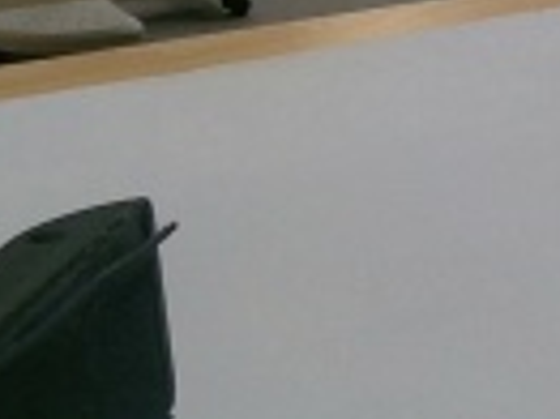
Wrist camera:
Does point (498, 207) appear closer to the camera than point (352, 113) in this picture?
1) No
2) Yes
2
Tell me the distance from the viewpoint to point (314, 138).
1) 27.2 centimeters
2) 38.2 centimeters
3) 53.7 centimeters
2
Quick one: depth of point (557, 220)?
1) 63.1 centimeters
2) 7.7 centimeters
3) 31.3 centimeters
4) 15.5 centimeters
3
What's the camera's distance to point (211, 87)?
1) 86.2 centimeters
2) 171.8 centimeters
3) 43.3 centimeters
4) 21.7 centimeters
3
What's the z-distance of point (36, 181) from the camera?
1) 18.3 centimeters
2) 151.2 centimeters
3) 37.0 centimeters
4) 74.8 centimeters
3
